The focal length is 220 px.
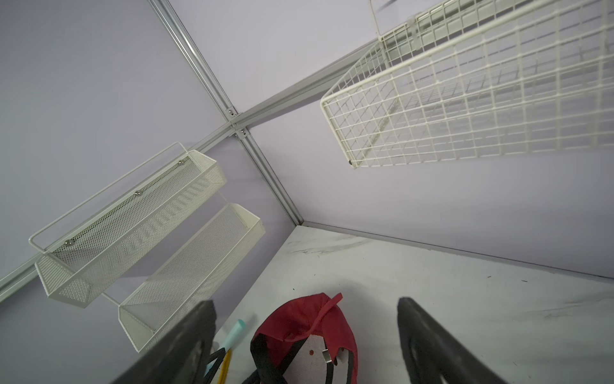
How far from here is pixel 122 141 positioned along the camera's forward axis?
0.493 meters

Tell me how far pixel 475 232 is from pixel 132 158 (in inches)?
29.24

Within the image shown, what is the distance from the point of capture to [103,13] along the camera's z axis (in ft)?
1.537

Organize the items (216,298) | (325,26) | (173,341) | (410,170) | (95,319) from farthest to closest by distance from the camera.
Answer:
1. (216,298)
2. (95,319)
3. (410,170)
4. (325,26)
5. (173,341)

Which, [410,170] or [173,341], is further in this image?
[410,170]

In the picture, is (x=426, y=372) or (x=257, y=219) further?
(x=257, y=219)

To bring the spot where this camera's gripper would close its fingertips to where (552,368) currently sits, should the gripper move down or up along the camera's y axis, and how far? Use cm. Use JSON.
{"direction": "down", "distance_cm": 15.8}

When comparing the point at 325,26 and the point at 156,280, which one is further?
the point at 156,280

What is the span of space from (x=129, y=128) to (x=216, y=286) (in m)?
0.399

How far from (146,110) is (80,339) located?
48.3 cm

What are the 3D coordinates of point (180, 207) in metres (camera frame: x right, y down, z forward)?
(-0.251, 0.038, 0.441)

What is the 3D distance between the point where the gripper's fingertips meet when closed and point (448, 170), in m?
0.367

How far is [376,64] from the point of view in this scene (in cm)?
28.4

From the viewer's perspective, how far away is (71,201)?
441mm

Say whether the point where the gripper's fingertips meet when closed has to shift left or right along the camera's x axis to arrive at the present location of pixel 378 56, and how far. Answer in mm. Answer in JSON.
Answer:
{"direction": "right", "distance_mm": 100}

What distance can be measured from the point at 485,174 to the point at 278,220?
594 mm

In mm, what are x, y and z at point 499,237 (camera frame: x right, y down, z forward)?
(344, 82, 375)

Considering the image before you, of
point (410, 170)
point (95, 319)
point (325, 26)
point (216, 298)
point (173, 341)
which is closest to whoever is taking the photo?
point (173, 341)

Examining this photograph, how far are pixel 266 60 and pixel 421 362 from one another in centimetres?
49.1

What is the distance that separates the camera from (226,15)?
438mm

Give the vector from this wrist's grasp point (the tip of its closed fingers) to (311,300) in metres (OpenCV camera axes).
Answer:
(0.016, 0.158, 0.329)

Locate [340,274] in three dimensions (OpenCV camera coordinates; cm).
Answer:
(9.2, 19.9, 53.0)

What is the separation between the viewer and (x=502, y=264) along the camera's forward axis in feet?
1.224

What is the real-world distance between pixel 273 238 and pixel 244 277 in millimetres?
149

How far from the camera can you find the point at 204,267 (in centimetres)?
58.0

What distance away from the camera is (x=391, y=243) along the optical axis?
20.52 inches

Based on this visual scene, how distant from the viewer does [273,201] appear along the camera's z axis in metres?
0.767
